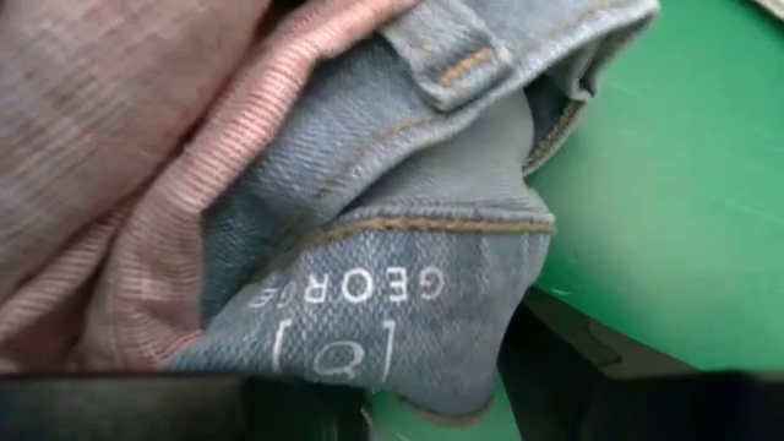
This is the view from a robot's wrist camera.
Q: how far are the fingertips from the blue garment at [401, 139] in mm?
Answer:
57 mm.
